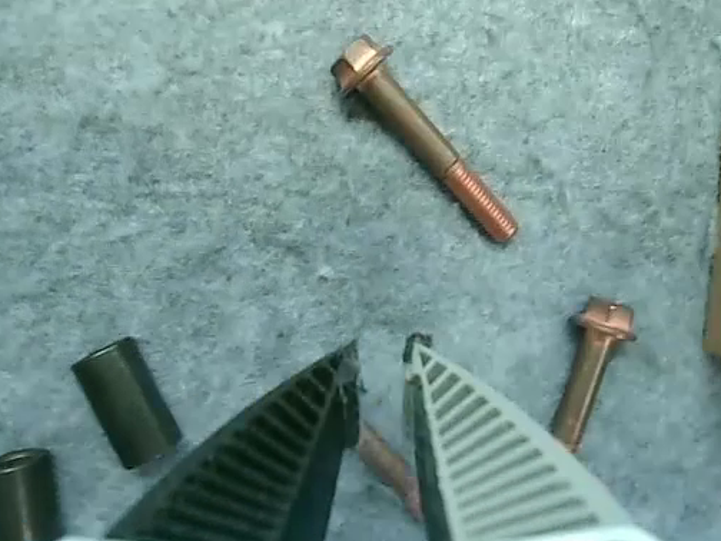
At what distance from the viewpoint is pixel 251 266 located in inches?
7.66

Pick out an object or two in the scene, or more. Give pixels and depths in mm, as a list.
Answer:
- carpet (140, 142): 190 mm
- bolt (392, 468): 192 mm

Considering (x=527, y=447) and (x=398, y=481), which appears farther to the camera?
(x=398, y=481)

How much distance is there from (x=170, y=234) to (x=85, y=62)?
54 millimetres

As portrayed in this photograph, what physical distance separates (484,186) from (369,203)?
3.5cm

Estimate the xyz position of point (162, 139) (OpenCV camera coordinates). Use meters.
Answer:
(-0.058, -0.038, 0.190)

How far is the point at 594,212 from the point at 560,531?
14.2cm

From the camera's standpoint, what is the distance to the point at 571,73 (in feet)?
0.661

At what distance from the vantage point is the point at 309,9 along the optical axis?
0.634ft

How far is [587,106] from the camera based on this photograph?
0.203m

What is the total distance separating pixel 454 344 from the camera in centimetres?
20.1

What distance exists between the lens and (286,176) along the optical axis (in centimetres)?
19.4

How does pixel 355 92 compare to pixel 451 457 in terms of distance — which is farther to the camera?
pixel 355 92

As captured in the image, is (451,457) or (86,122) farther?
(86,122)

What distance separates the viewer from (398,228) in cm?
19.8

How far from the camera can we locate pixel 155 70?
18.9 centimetres

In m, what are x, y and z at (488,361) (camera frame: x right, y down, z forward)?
(0.040, 0.029, 0.203)

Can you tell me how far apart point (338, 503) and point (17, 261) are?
11.8cm
